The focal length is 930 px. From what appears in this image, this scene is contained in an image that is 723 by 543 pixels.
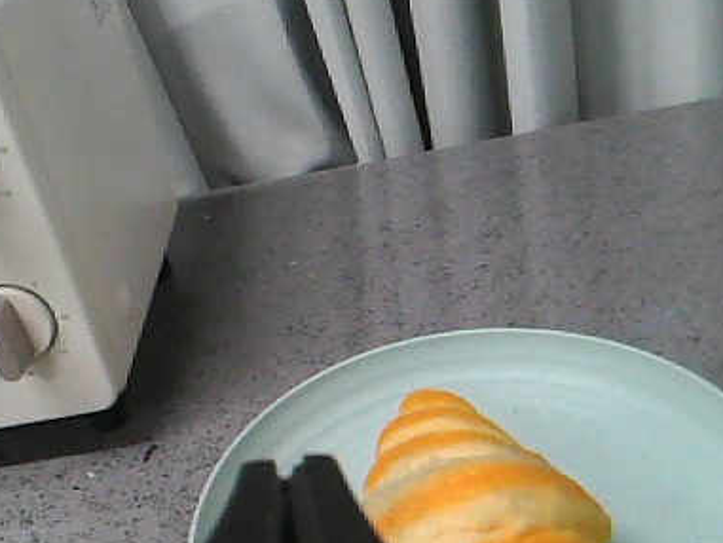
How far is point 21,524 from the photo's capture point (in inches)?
15.22

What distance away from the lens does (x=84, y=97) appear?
0.424m

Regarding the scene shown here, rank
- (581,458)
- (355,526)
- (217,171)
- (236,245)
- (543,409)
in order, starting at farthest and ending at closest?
(217,171), (236,245), (543,409), (581,458), (355,526)

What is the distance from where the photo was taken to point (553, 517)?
283 millimetres

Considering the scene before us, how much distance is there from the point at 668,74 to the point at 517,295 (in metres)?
0.268

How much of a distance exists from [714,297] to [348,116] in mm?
293

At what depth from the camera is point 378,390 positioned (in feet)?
1.325

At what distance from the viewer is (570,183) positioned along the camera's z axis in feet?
1.873

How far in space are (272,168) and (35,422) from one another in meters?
0.329

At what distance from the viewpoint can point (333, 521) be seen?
9.4cm

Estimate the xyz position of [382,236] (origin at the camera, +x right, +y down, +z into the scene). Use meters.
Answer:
(0.012, -0.021, 0.558)

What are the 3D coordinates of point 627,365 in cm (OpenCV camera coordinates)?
(10.4, 3.7, 37.3)

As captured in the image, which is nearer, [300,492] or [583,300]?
[300,492]

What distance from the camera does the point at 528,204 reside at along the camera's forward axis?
1.834ft

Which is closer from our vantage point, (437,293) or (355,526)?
(355,526)

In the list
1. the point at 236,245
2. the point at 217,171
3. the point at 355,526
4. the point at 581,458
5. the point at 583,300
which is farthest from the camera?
the point at 217,171

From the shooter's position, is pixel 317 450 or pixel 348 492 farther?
pixel 317 450

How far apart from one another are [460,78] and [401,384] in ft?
0.989

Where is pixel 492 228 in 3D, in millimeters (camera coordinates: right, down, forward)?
(75, -25, 542)

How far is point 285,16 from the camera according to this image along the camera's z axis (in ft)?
2.070

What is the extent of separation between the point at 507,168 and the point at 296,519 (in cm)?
53.0

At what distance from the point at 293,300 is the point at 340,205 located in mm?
115

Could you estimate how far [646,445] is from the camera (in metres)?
0.355
